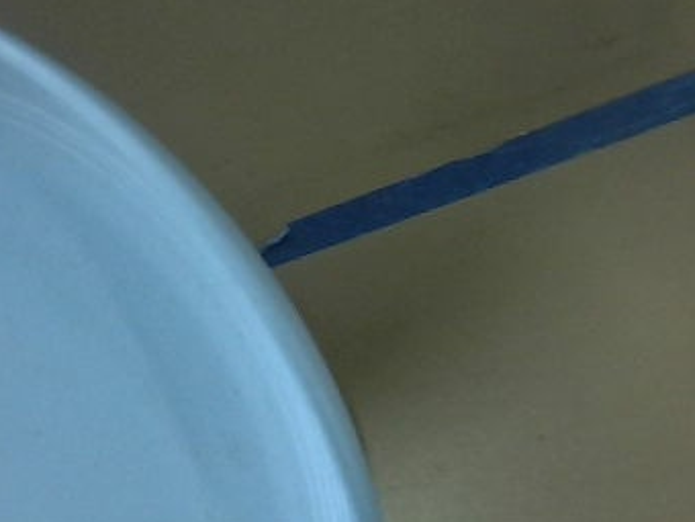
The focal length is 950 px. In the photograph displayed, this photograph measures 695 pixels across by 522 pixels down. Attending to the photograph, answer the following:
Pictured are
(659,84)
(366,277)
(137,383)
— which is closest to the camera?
(137,383)

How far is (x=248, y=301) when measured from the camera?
0.488 feet

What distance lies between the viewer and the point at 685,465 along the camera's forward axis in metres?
0.250

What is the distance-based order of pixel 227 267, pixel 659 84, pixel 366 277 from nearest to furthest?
pixel 227 267, pixel 659 84, pixel 366 277

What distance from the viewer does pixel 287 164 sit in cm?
24.8

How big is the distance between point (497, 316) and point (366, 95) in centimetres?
6.6

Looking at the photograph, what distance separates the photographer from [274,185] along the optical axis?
250 mm

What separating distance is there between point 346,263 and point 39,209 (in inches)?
3.93

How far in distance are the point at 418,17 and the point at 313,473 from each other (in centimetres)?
12.5

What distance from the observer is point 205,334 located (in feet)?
0.523

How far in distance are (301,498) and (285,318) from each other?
0.033 metres

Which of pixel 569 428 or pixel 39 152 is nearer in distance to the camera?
pixel 39 152

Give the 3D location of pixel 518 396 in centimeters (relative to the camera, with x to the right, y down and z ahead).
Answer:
(4.5, 3.6, 25.3)

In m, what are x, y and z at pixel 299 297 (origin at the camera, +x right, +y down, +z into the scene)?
(-0.013, 0.010, 0.256)

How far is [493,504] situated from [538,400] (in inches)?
1.29

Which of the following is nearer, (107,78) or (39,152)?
(39,152)

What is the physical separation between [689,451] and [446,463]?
2.48 inches

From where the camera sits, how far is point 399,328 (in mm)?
253

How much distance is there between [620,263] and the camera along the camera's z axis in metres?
0.241

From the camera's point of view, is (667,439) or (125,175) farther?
(667,439)

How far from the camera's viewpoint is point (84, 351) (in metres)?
0.173

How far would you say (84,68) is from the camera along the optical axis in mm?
251

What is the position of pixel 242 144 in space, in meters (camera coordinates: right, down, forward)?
(-0.028, -0.030, 0.249)
